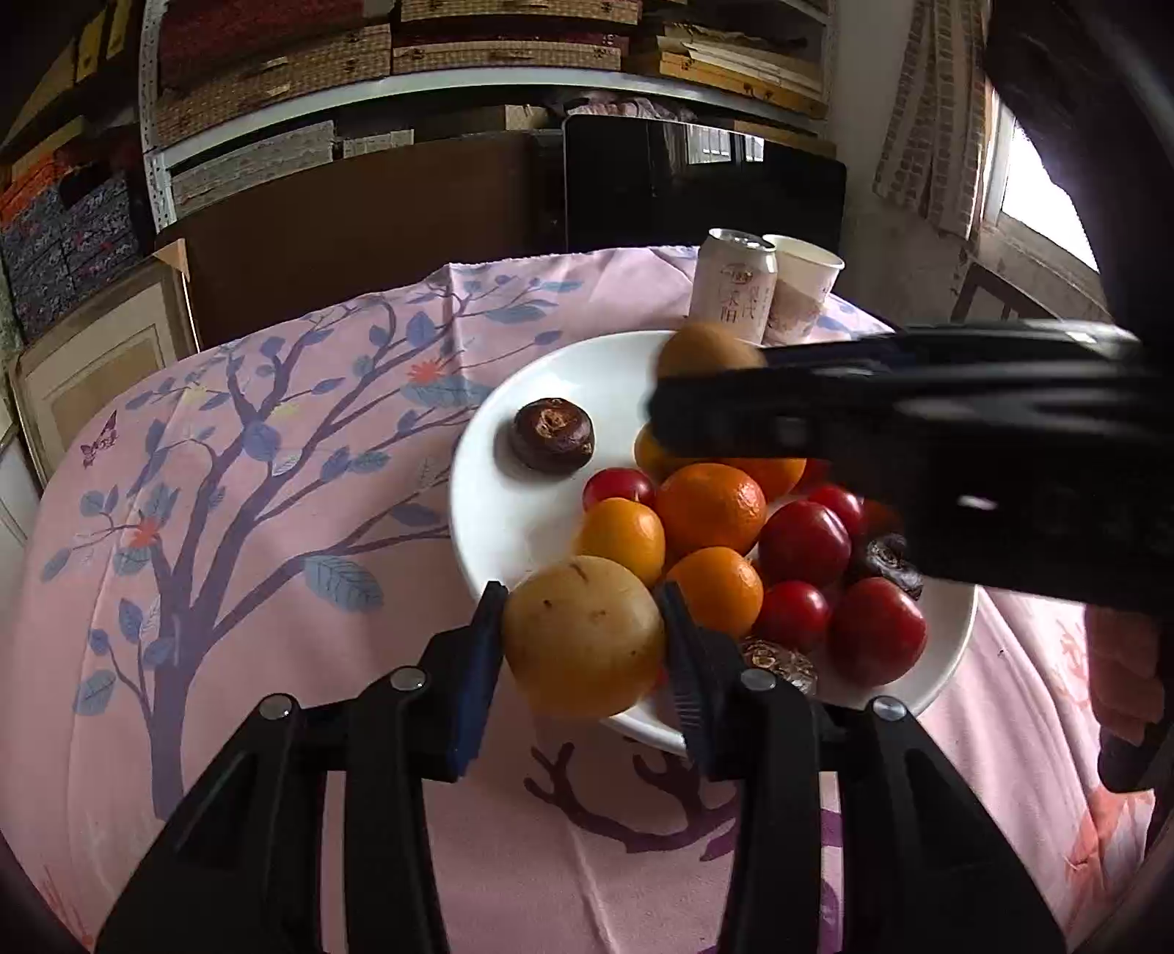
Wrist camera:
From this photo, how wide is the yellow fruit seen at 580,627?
About 39 millimetres

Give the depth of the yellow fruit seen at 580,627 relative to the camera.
About 98 millimetres

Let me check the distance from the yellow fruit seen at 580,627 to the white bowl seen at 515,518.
About 96 millimetres

